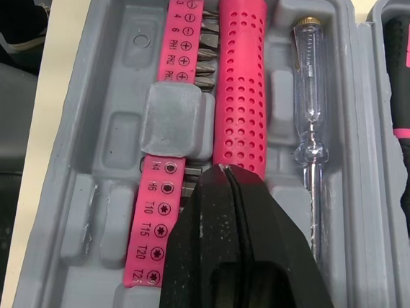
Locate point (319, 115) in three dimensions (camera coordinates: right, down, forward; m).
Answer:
(0.049, -0.016, 0.121)

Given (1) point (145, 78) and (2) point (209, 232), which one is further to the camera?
(1) point (145, 78)

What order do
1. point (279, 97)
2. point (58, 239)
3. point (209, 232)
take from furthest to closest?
point (279, 97) → point (58, 239) → point (209, 232)

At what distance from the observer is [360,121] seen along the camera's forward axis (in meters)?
0.115

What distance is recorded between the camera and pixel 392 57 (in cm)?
12.7

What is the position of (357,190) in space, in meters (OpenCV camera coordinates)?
(0.058, 0.014, 0.107)

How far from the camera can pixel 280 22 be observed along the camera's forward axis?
13.6 centimetres

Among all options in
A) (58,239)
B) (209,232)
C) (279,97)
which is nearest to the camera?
(209,232)

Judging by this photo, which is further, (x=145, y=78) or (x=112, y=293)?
(x=145, y=78)

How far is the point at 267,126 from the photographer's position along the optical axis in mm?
123

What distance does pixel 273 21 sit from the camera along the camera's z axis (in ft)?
0.450

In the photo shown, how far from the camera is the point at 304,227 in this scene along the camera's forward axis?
0.106m

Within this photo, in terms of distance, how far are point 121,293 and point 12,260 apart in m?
0.054

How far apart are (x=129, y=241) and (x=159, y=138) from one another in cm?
4.0

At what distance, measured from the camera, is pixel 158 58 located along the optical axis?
13.5 cm

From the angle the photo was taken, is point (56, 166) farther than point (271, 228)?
Yes

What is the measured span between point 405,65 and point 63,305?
17.1cm

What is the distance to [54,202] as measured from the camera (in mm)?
101

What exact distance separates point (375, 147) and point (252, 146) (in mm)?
50

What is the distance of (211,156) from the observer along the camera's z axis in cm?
11.4

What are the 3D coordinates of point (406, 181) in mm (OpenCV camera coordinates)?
(80, 11, 111)

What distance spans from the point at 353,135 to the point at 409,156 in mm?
25

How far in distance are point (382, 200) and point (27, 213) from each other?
14.8 cm
